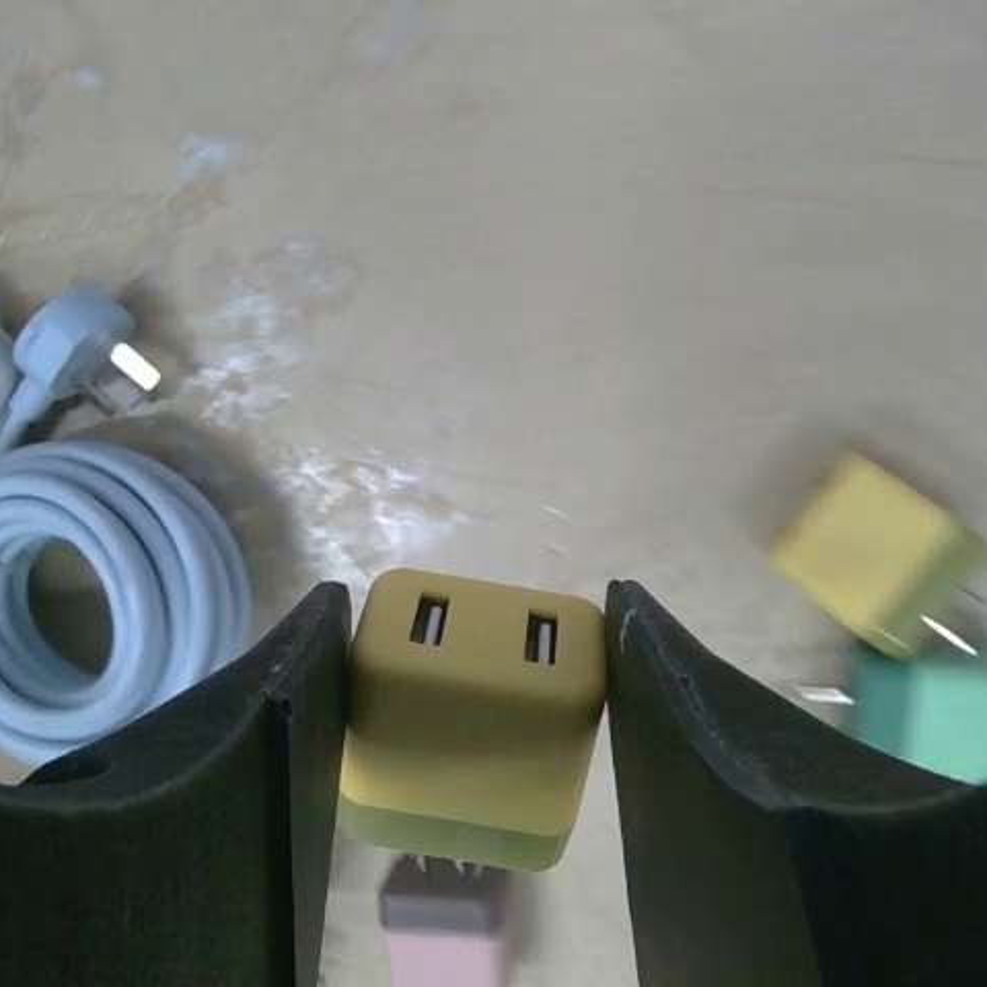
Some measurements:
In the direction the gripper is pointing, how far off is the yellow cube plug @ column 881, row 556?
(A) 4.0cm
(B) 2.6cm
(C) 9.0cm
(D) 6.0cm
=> (D) 6.0cm
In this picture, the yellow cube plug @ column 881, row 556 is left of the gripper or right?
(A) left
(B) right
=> (B) right
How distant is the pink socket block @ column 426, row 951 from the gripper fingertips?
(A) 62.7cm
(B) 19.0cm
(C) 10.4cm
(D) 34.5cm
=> (B) 19.0cm
